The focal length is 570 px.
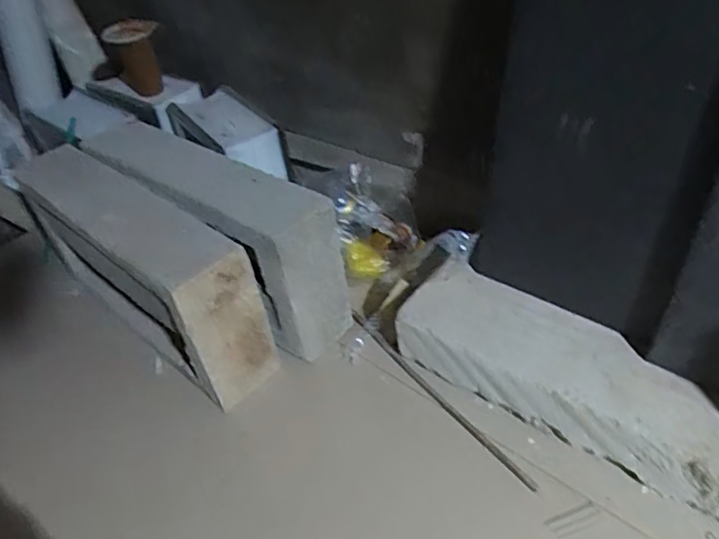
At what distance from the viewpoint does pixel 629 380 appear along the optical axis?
1.700 ft

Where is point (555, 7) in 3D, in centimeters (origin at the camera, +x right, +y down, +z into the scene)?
(16.2, -21.7, 47.0)

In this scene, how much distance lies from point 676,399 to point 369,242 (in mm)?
369

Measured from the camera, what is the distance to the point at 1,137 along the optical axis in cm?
100.1

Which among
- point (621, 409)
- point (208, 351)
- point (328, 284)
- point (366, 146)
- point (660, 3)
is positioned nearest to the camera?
point (660, 3)

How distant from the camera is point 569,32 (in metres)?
0.476

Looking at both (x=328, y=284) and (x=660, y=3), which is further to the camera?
(x=328, y=284)

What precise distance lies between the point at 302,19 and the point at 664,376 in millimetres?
562

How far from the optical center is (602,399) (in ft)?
1.664

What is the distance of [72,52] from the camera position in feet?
3.278

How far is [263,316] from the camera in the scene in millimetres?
612

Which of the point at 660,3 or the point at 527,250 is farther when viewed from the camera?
the point at 527,250

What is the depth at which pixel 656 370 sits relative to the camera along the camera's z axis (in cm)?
52.6

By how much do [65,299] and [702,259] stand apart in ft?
2.440

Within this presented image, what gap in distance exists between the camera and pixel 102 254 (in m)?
0.610

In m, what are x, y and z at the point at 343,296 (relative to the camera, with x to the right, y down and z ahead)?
(-0.018, 0.031, 0.659)

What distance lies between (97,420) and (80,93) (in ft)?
1.584

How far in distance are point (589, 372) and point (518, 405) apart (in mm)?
79

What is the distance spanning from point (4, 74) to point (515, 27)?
3.221 ft

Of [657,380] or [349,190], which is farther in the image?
[349,190]

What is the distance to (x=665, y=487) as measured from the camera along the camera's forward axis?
50.9 cm

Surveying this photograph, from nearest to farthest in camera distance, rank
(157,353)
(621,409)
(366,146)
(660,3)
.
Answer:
1. (660,3)
2. (621,409)
3. (157,353)
4. (366,146)

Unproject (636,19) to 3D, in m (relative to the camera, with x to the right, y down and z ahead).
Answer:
(0.225, -0.203, 0.461)
